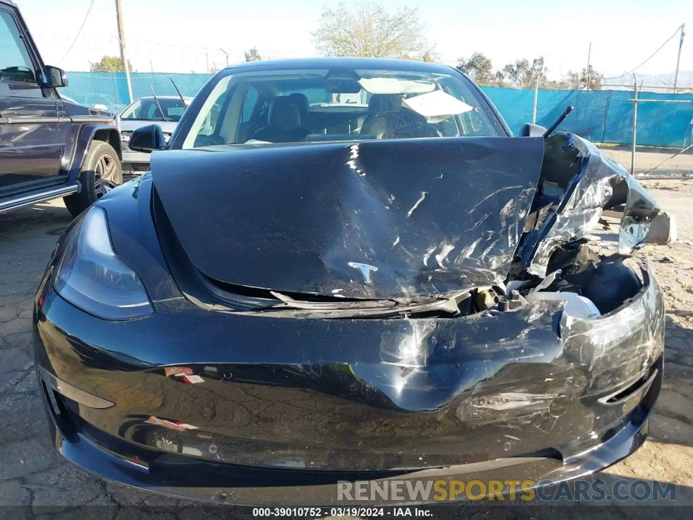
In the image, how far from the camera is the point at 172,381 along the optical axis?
4.41 feet

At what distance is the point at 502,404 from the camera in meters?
1.35

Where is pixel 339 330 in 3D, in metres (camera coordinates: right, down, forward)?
(-0.02, 0.19, 1.36)

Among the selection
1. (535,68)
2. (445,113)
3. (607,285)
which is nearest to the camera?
(607,285)

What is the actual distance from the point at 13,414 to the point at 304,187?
1625 millimetres

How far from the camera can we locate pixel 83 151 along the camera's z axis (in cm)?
529

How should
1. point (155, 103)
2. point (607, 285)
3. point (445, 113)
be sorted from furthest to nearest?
1. point (155, 103)
2. point (445, 113)
3. point (607, 285)

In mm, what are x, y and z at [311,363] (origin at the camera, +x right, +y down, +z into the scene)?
(-89, 260, 1302)

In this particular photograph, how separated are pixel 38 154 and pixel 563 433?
4860 millimetres

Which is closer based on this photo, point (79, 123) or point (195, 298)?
point (195, 298)

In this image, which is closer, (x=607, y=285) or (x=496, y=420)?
(x=496, y=420)

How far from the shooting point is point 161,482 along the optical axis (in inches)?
55.5

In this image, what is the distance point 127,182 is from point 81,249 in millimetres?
609

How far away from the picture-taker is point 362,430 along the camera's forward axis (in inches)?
52.7

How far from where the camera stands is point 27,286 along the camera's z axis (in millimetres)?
3682

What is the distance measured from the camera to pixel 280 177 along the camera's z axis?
1859 millimetres

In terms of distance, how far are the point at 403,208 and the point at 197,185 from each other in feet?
2.43

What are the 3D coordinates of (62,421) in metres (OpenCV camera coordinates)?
(-0.85, 0.49, 1.56)

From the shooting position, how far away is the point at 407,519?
175cm

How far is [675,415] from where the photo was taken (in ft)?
7.49

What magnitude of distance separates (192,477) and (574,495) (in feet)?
4.37

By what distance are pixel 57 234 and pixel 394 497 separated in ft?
16.4

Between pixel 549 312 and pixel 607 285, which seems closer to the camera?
pixel 549 312
